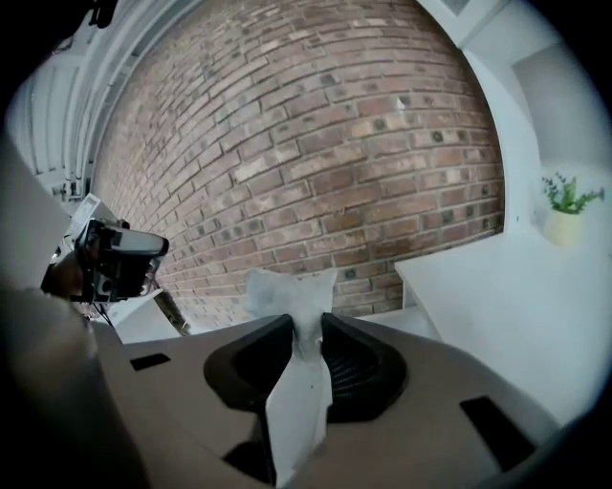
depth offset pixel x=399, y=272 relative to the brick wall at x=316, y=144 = -0.065 m.
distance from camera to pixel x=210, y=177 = 0.431 m.
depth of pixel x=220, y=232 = 0.506 m.
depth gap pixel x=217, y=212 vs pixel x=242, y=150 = 0.095 m.
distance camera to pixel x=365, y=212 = 0.389 m.
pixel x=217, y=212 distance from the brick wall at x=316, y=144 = 0.406 m.
